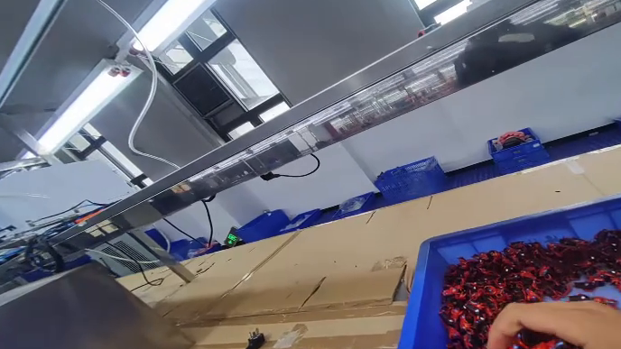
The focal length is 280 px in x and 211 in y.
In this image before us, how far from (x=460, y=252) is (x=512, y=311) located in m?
0.37

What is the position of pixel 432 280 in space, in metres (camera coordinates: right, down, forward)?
(0.210, 0.246, 0.446)

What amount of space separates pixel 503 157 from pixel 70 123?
108.18 inches

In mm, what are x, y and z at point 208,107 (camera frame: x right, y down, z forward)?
(-1282, -1166, 4223)

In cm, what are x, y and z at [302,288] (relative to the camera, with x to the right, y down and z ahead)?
(-1.9, 46.1, 87.3)

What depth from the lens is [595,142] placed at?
2.34m

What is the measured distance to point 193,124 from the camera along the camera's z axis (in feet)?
15.20

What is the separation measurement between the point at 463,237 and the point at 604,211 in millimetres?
242

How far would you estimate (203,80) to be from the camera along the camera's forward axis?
12.410ft

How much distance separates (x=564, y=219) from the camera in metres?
0.38

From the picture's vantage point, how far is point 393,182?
301.6cm

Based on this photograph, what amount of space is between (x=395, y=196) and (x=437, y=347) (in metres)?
2.62

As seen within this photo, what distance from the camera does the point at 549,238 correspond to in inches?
16.25

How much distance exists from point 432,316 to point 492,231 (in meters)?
0.22

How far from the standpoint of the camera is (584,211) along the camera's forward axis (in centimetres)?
36.2

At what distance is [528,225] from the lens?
1.375ft

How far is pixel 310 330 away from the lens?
651 mm
